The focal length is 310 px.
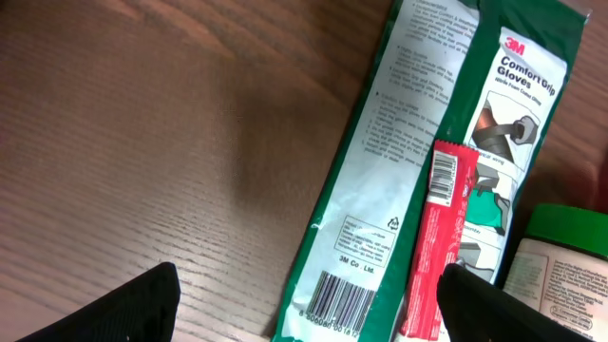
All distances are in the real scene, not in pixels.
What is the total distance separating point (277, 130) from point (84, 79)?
119 millimetres

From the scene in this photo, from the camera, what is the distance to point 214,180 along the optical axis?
0.193m

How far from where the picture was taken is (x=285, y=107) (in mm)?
198

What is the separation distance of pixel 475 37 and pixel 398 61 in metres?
0.055

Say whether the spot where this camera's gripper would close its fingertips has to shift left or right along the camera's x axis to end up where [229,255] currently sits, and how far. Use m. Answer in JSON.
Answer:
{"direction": "left", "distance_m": 0.048}

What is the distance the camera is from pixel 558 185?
225 mm

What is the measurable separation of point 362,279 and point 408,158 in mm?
81

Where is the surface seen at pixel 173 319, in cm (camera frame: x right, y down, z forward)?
(-4.1, 4.6, 9.4)

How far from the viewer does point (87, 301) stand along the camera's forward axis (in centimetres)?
18.3

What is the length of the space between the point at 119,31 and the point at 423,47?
0.187 meters

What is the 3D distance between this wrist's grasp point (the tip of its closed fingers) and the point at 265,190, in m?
0.107

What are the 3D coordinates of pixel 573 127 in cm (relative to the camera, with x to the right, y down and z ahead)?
(19.7, -3.2, 22.6)

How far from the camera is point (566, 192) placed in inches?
8.91

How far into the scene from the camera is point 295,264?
19.6 centimetres

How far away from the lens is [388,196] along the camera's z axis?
192mm

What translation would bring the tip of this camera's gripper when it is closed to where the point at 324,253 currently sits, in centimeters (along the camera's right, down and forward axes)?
(1.2, 1.7, 9.8)

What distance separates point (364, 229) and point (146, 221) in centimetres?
13.4

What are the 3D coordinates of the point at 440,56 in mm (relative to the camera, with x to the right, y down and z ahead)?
(85, -73, 195)

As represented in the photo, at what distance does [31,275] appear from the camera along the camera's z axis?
0.588ft

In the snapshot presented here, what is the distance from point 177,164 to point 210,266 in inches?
2.62

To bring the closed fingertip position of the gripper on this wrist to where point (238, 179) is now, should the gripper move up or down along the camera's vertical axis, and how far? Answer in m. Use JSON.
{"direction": "up", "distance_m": 0.029}

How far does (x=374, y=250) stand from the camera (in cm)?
19.2
